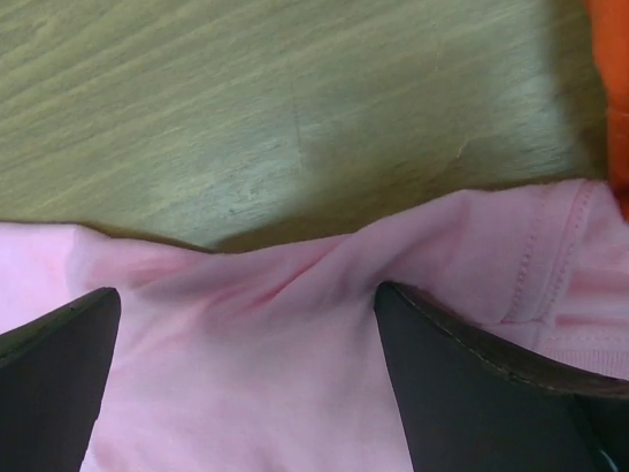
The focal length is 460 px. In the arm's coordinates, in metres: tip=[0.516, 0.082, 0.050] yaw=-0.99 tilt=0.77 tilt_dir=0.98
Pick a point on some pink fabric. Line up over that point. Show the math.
Pink fabric: pixel (250, 401)
Spot straight below the gripper: (265, 282)
Offset right in the picture ≈ -0.009 m
Offset up in the picture ≈ -0.049 m
Picture right, in the arm's axes = (cos(yaw), sin(yaw)) = (cos(-0.99), sin(-0.99)) = (0.549, -0.836)
Picture up, in the arm's axes = (-sin(yaw), cos(yaw)) = (0.836, 0.549)
Move = offset right × picture right + offset up × picture up = -0.009 × (0.549, -0.836) + (-0.049) × (0.836, 0.549) = (-0.046, -0.019) m
Goal = tip + move = (0.516, 0.082) + (-0.046, -0.019) = (0.470, 0.063) m
Length of the move = √((-0.046)² + (-0.019)²) = 0.050 m
Already lined up (within 0.02 m)? 0.050 ≥ 0.02, so no
